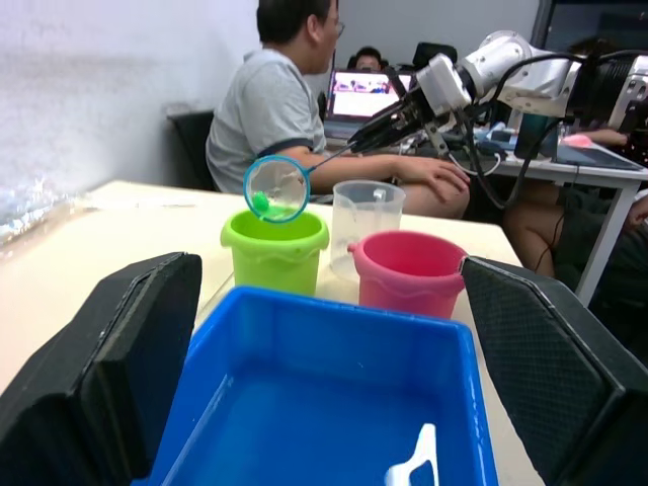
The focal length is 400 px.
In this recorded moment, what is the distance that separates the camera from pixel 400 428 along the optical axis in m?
0.297

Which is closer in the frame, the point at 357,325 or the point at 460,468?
the point at 460,468

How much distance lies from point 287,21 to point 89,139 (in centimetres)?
55.7

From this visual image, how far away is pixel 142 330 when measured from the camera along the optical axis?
0.211ft

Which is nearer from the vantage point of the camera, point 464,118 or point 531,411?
point 531,411

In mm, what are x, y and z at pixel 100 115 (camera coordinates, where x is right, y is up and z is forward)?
(-482, 278, 875)

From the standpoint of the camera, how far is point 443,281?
355mm

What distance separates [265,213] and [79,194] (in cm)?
54.0

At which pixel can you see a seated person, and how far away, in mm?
[284, 101], 967 mm

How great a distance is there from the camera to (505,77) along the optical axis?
390 mm

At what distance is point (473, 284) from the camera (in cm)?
9.8

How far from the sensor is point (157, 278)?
0.246ft

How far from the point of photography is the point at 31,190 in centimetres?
70.2

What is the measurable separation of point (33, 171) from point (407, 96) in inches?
26.68

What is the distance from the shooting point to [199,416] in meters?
0.292

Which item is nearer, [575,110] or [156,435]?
[156,435]

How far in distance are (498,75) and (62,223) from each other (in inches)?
26.69

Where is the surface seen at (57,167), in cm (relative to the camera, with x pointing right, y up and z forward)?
(-50.7, 14.4, 76.6)
